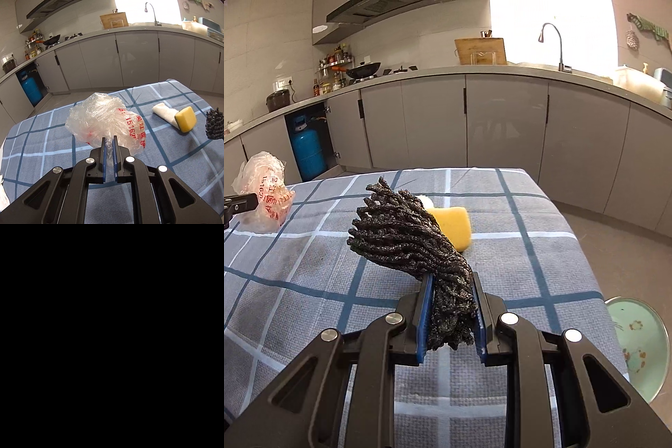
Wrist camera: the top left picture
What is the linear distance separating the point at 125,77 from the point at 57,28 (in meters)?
1.595

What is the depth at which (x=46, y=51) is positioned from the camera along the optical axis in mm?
1093

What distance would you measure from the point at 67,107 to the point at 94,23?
61.95 inches

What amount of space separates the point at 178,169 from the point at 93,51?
4.060 feet

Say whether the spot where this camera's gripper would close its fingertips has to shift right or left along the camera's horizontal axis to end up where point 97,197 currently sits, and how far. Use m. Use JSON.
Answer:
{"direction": "left", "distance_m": 0.022}

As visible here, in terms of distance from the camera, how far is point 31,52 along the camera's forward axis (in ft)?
3.948

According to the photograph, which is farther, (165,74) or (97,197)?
(165,74)

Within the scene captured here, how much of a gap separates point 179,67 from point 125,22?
921mm

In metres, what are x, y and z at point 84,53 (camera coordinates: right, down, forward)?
(-0.316, -0.683, 1.077)

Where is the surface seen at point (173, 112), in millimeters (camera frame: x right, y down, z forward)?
(178, 0, 270)

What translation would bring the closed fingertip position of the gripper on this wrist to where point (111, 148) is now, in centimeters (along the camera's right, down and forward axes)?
(0.4, 0.3, -1.9)

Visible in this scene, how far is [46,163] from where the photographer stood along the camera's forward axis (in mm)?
229

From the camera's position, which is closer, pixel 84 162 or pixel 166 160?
pixel 84 162

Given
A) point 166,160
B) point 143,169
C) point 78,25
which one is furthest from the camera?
point 78,25

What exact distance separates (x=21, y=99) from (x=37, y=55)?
700mm

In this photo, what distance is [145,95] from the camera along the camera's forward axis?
37.6 cm

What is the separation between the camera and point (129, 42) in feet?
2.957

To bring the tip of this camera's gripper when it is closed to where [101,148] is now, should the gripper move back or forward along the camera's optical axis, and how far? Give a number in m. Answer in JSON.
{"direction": "back", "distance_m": 0.038}

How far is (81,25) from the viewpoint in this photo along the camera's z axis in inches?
49.33

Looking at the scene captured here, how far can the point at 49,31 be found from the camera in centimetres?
132.6

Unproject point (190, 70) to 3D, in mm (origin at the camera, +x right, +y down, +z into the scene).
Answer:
(901, -476, 894)

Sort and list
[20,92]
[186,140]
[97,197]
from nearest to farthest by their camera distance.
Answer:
[97,197], [186,140], [20,92]

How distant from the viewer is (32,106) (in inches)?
49.90

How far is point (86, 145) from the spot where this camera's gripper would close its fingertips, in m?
0.157

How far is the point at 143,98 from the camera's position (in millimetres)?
364

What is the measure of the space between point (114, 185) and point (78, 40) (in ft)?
4.251

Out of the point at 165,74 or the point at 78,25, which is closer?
the point at 165,74
